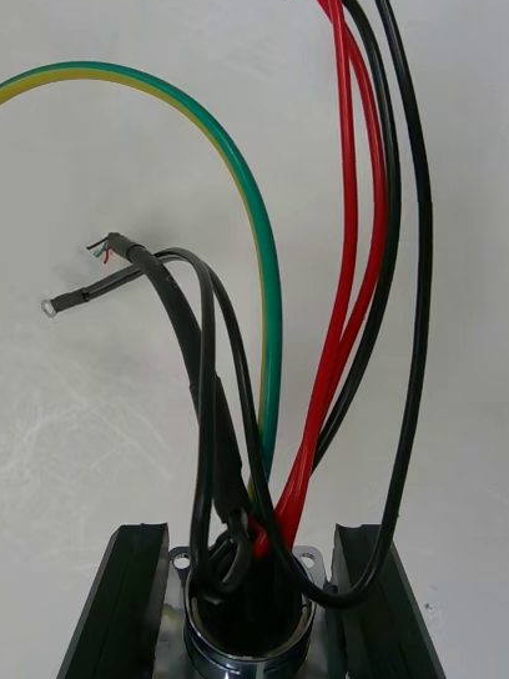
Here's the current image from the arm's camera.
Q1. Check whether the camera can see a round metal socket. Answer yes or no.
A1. yes

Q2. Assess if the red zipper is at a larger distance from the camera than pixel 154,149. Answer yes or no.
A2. red zipper not visible

